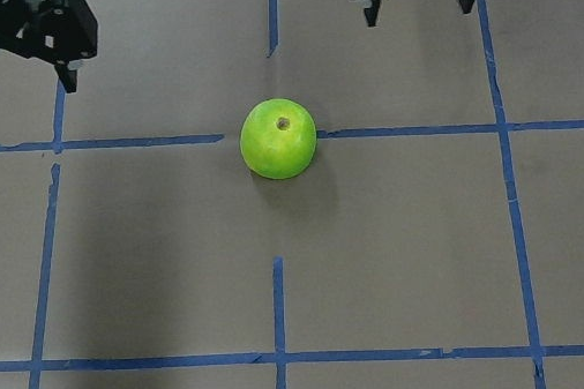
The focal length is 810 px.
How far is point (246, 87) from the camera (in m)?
0.912
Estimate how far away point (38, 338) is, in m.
0.807
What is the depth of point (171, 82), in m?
0.917
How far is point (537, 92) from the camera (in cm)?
89.2
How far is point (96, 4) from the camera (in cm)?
97.4
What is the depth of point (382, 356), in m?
0.777
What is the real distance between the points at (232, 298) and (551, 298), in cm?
31.6
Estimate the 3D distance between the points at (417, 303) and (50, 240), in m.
0.384
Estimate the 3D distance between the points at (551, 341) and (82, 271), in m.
0.470
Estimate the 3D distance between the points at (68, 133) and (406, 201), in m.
0.379
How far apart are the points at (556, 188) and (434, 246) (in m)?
0.144
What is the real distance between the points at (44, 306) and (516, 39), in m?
0.592
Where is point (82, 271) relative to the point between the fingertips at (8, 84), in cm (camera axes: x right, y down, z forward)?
0.1, 17.3, 24.4
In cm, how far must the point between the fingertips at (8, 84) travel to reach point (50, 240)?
30.0
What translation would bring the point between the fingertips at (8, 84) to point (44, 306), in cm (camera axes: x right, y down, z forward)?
-3.7, 20.7, 23.7
